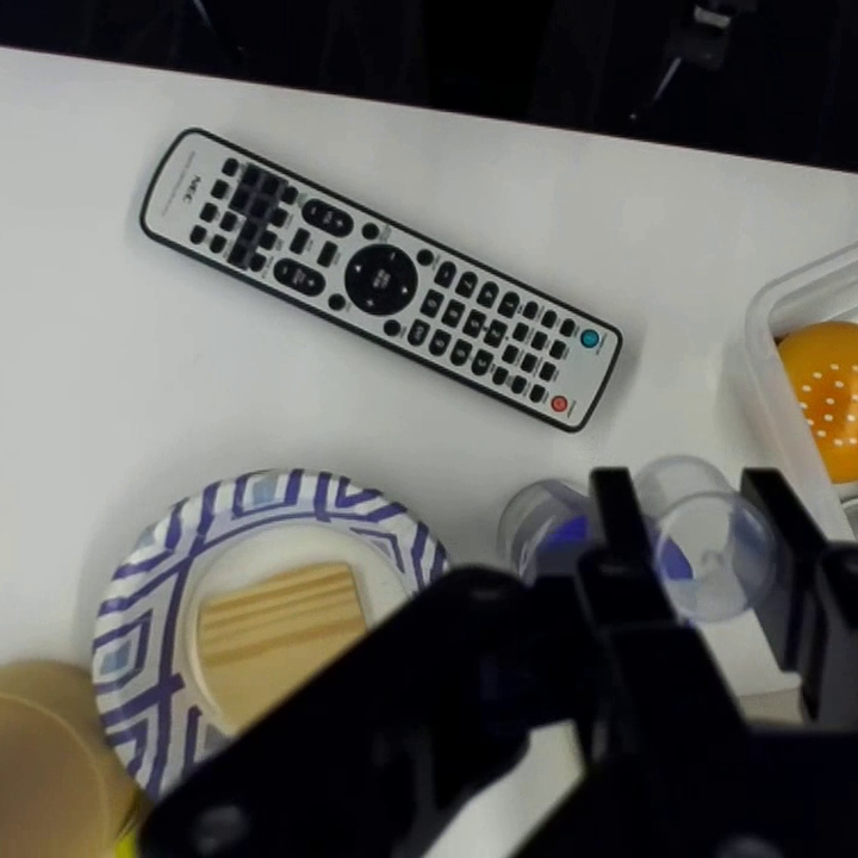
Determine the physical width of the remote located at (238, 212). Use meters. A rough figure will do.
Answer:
0.05 meters
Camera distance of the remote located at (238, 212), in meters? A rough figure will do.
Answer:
0.37 meters
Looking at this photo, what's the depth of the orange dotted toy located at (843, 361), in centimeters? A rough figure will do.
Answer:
38 centimeters
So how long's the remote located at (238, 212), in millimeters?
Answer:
208 millimeters
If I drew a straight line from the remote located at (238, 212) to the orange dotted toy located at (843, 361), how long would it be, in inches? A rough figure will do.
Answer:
10 inches
